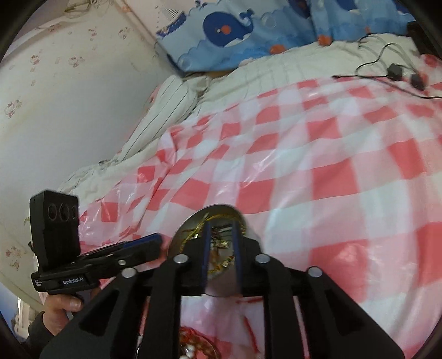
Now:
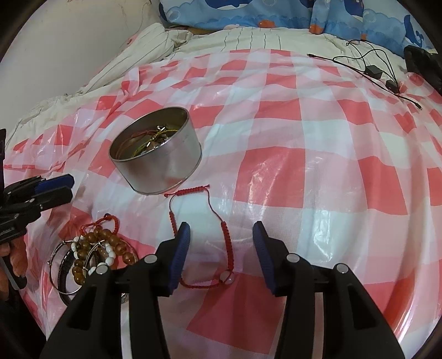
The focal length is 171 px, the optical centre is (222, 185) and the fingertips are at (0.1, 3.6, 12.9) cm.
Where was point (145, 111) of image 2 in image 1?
[193, 198]
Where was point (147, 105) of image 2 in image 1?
[192, 186]
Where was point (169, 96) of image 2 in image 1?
[213, 171]
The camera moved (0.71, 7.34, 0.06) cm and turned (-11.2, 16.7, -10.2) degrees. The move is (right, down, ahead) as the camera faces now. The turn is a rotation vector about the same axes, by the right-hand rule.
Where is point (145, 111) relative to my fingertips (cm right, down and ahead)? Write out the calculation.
In image 1: (193, 198)
Lens distortion: too large to triangulate
Depth ≈ 25.0 cm
Right of the camera ≈ -13.1 cm
Down from the camera ≈ -12.6 cm
Offset = (right, down, depth) − fingertips = (-13.1, -12.6, 25.0) − (0.1, 3.6, 12.9) = (-13.2, -16.2, 12.1) cm
Is that point where the fingertips would close? no
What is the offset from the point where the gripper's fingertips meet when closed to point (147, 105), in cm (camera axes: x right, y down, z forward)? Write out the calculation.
In image 1: (192, 186)
Lens distortion: too large to triangulate
Depth ≈ 25.5 cm
Right of the camera ≈ -13.1 cm
Down from the camera ≈ -14.1 cm
Offset = (right, down, depth) − fingertips = (-13.1, -14.1, 25.5) − (0.1, 3.6, 12.9) = (-13.2, -17.7, 12.6) cm
Is that point where the fingertips would close? no
